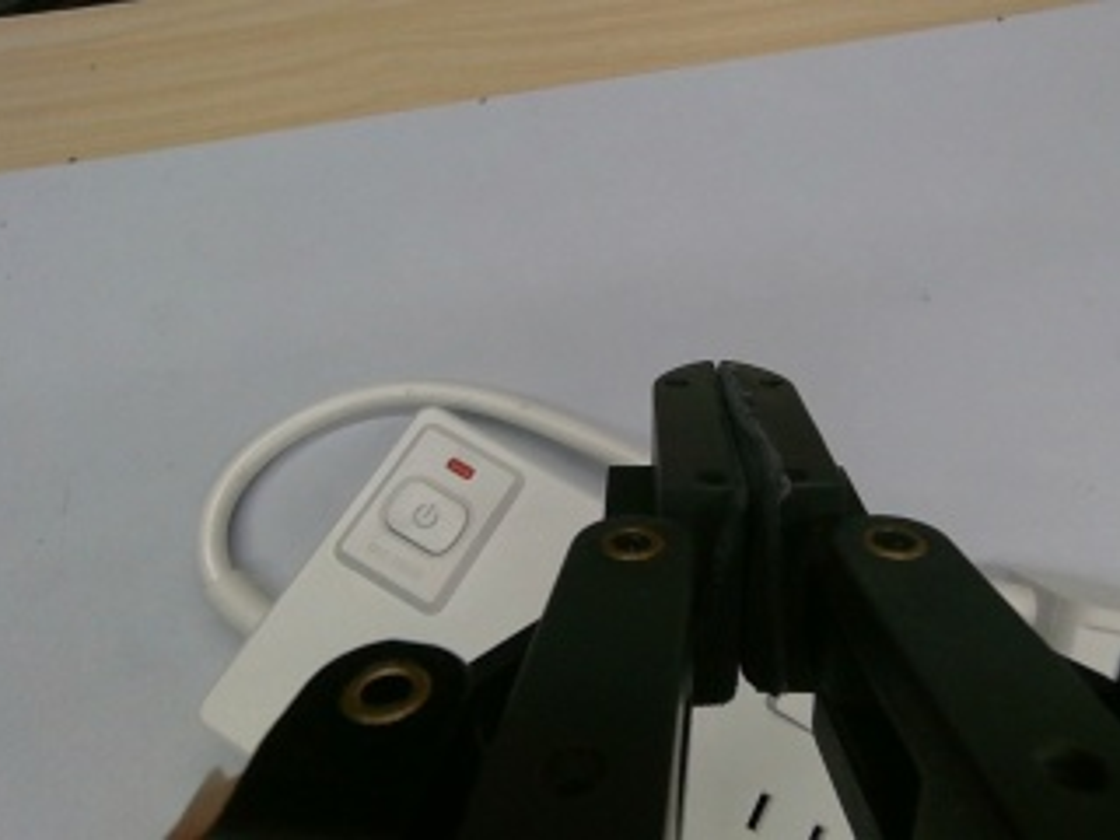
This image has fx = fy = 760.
Q1. Is the measured width of the power button above 40 mm?
A1. no

Q2. What is the camera-frame offset (left/right, up/down, forward/back) of the power strip at (432, 568) relative to the power button at (425, 516)?
A2. right by 3 mm, down by 11 mm, back by 4 mm

